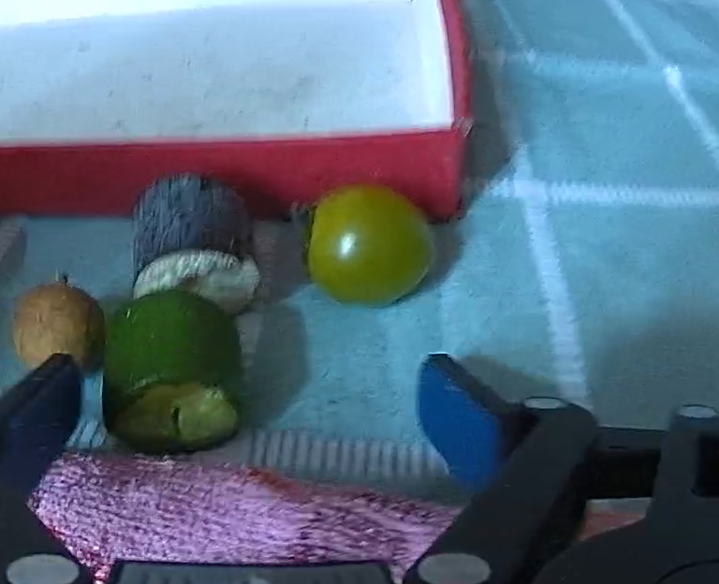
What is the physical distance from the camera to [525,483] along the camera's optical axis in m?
0.078

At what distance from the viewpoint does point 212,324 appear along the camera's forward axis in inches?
6.19

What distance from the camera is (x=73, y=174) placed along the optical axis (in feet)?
0.673

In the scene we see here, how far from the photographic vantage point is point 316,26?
323 mm

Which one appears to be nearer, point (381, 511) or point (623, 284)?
point (381, 511)

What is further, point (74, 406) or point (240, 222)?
point (240, 222)

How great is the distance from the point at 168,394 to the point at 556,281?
0.118m

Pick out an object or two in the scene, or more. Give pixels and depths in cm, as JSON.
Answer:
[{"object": "dark cylinder", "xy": [195, 241], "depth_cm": 17.0}, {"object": "green tomato", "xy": [368, 244], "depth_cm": 18.0}, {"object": "green cut fruit", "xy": [172, 372], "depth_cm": 14.7}, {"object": "pink towel", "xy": [256, 503], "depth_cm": 13.3}]

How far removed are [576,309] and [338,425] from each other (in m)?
0.078

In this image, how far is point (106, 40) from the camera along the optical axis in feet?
1.043

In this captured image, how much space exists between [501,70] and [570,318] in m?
0.150

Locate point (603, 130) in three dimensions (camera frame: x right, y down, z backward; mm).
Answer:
(100, -61, -265)

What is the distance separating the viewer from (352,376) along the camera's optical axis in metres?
0.180

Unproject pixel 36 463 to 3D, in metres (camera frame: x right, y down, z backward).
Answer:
(-0.050, 0.029, -0.101)

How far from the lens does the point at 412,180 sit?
21.2 cm

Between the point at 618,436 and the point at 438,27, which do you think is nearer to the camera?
the point at 618,436

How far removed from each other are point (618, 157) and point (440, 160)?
0.288 feet

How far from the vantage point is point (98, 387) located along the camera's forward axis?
17.2 cm
